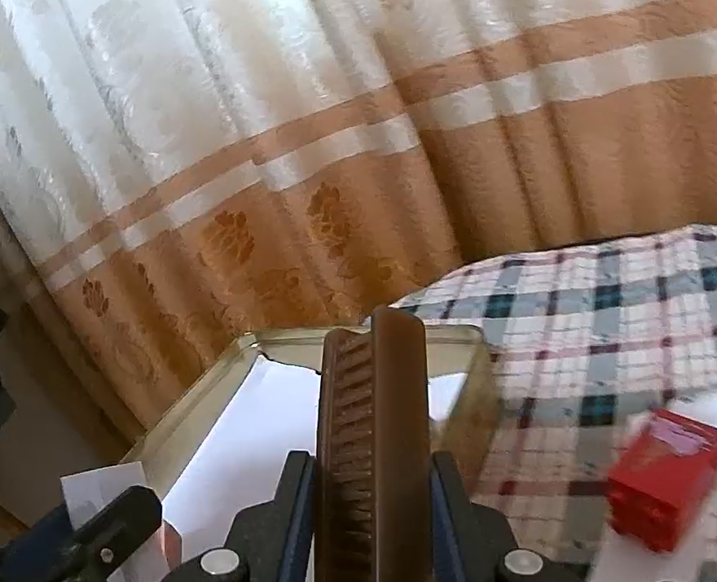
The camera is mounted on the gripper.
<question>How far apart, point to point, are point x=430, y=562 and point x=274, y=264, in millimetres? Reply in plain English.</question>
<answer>The Euclidean distance from point x=430, y=562 to point x=274, y=264 measures 629 mm.</answer>
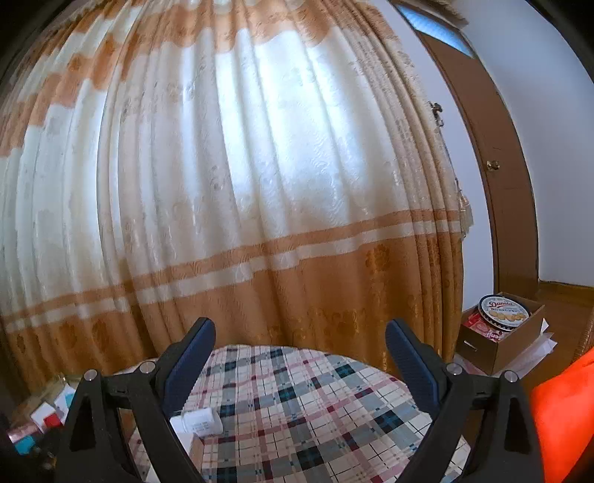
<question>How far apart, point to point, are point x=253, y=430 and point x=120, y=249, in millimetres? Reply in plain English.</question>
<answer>The Euclidean distance from point x=253, y=430 to point x=120, y=249 measures 479 mm.</answer>
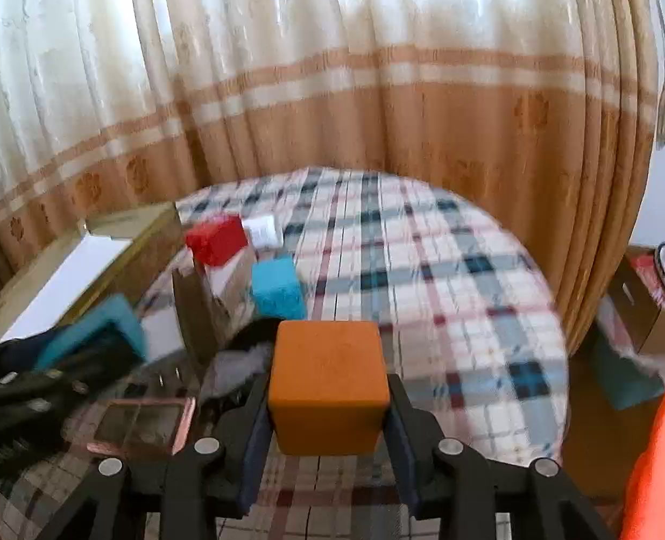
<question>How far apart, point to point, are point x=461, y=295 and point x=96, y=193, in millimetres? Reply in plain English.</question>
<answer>The Euclidean distance from point x=461, y=295 to point x=96, y=193 measures 799 mm.</answer>
